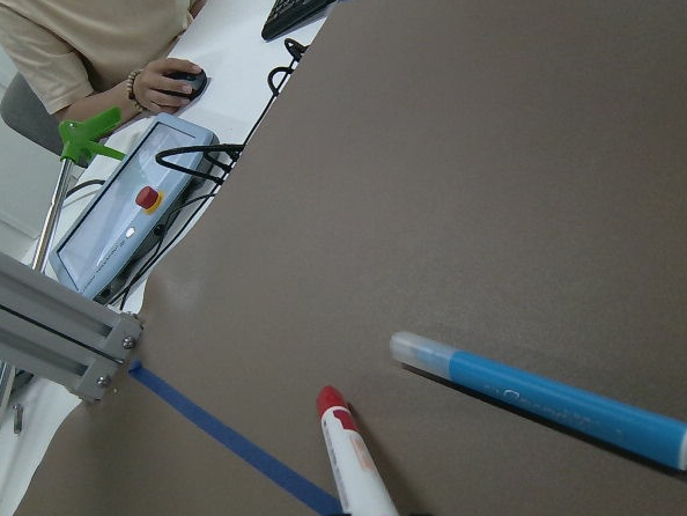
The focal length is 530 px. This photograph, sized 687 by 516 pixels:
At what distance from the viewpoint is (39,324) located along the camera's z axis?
0.366 meters

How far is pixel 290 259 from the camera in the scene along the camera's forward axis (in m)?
0.368

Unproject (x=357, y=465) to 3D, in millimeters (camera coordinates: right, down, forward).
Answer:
(5, 76, 196)

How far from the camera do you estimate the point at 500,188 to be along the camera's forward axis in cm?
29.6

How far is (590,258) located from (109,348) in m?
0.333

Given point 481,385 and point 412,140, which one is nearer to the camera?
point 481,385

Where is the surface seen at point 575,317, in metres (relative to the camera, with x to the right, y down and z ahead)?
(0.101, 0.026, 0.234)

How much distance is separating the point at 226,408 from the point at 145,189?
45.2 centimetres

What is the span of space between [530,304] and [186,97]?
0.804 metres

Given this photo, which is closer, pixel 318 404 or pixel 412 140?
pixel 318 404

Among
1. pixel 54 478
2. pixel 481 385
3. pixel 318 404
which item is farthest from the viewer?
pixel 54 478

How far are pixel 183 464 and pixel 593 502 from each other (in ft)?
0.758

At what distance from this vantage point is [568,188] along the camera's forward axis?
27.1cm

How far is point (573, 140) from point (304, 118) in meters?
0.237

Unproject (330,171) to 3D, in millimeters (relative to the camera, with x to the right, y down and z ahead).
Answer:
(-10, -64, 394)

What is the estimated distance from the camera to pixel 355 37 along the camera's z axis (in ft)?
1.574

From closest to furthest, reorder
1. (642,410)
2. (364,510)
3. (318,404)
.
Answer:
(364,510), (642,410), (318,404)

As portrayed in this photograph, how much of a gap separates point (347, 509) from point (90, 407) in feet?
1.006

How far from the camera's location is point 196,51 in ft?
3.396

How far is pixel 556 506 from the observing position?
20.1cm

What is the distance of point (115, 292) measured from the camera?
700 millimetres

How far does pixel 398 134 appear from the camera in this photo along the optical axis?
0.371 meters
